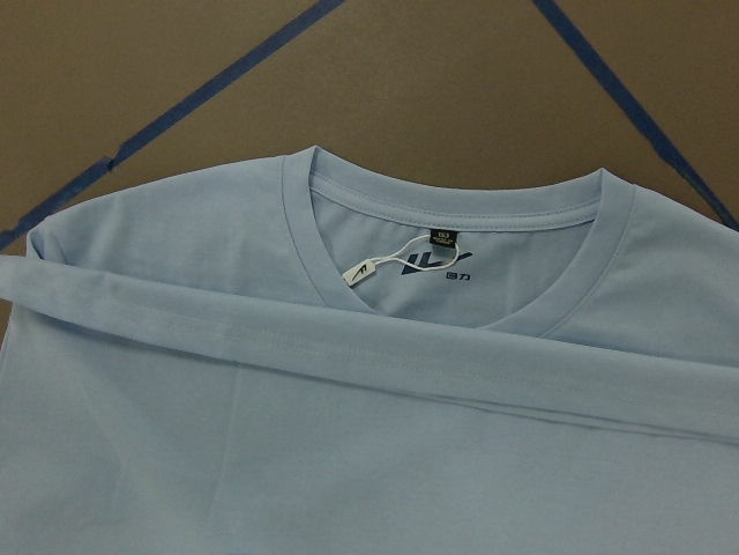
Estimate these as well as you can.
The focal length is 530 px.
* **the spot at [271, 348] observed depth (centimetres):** 31
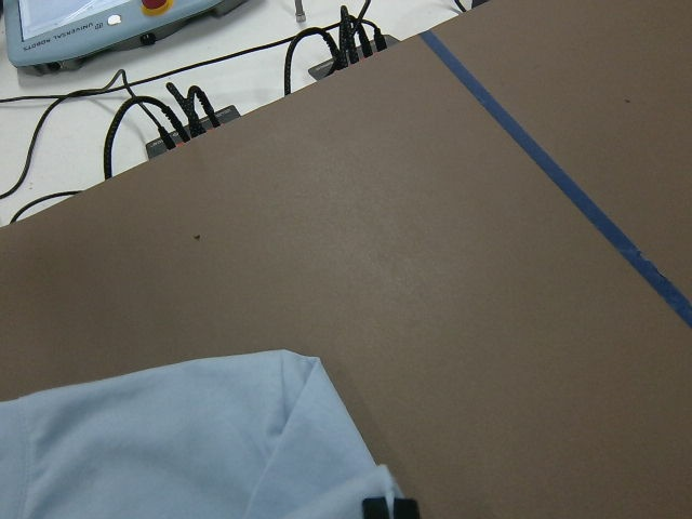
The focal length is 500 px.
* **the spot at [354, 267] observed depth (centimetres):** 30
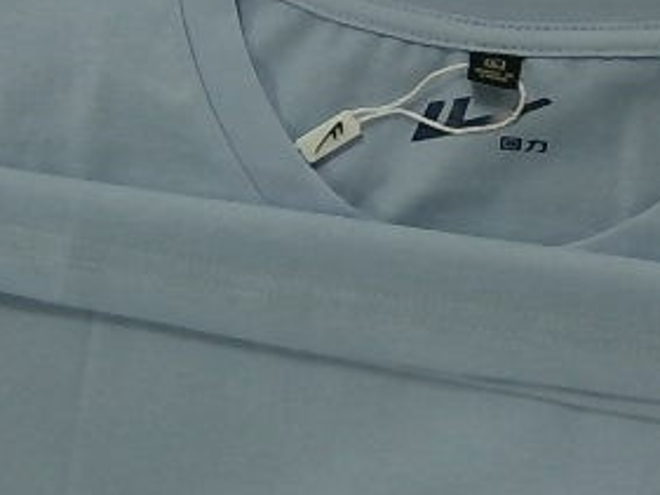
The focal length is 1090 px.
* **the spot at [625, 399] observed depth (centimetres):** 30
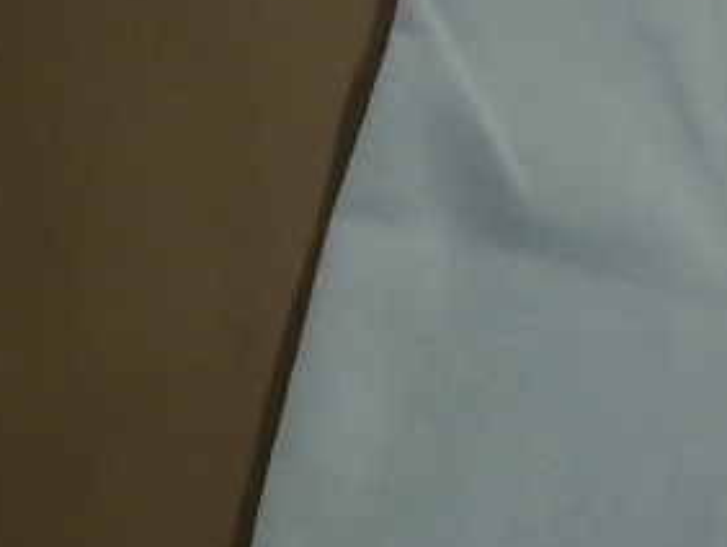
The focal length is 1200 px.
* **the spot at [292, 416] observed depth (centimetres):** 19
